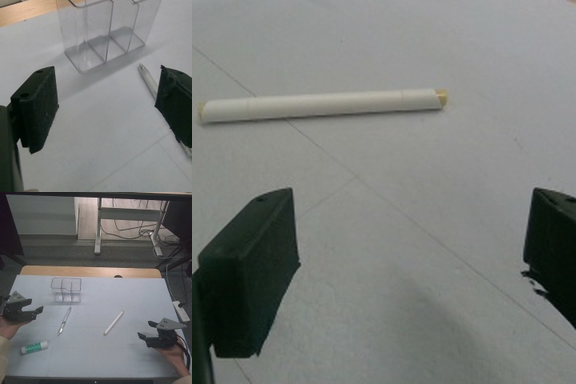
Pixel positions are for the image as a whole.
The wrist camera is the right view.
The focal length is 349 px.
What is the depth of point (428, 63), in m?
0.255
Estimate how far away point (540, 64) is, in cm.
25.9
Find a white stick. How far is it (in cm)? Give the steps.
Location: (322, 103)
Opposite edges: (198, 112), (447, 97)
Apparent span = √((447 − 198)² + (112 − 97)²) = 249 px
Real span ≈ 14.8 cm
Distance from the camera = focal length × real span / apparent span = 349 × 14.8 / 249 = 20.7 cm
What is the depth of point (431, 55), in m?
0.262
